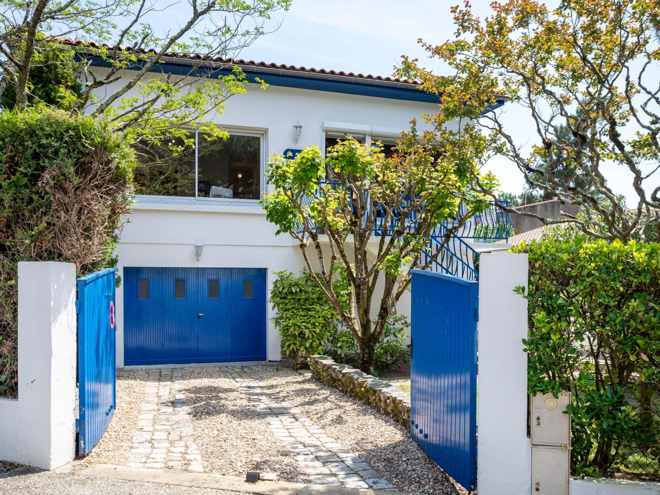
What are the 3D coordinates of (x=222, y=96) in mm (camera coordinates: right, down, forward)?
(-2146, -3006, 10711)

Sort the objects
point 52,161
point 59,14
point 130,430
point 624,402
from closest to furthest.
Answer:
point 624,402
point 52,161
point 130,430
point 59,14

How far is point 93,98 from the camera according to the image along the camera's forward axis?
1008 centimetres

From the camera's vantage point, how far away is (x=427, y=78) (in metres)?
7.54

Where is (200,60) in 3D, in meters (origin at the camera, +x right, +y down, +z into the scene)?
(-2.31, -3.34, 9.61)

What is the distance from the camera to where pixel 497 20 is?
6707mm

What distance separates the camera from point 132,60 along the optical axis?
964cm

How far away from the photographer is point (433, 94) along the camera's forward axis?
12.6m

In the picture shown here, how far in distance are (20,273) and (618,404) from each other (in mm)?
4867

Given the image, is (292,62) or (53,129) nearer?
(53,129)

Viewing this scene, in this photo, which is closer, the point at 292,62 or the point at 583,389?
the point at 583,389

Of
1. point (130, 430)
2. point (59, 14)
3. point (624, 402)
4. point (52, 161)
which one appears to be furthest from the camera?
point (59, 14)

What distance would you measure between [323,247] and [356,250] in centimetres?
282

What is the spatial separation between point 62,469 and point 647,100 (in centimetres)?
735

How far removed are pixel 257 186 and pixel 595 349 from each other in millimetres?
8880

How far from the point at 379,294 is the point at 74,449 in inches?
325

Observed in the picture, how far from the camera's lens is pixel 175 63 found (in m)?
10.6

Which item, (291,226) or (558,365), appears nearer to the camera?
(558,365)

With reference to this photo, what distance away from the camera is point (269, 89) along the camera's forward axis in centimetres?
1183

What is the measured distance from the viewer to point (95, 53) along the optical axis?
30.2ft

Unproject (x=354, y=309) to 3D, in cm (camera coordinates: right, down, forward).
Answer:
(51, 131, 1127)

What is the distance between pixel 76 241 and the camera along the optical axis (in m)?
5.12

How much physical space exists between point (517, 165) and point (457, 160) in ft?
2.73
